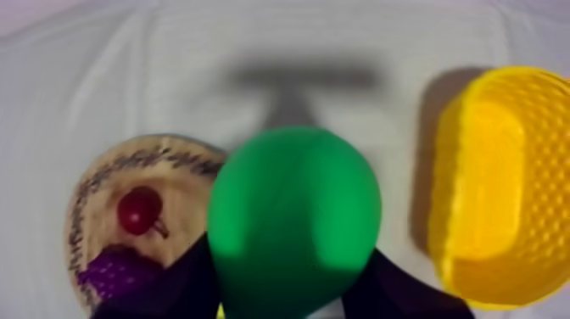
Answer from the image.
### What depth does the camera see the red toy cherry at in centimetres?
Approximately 30.5 cm.

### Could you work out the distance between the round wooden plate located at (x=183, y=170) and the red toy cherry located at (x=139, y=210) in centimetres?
Approximately 6.7 cm.

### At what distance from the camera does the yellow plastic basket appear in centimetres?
Approximately 33.9 cm.

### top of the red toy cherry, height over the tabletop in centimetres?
Approximately 5.8 cm.

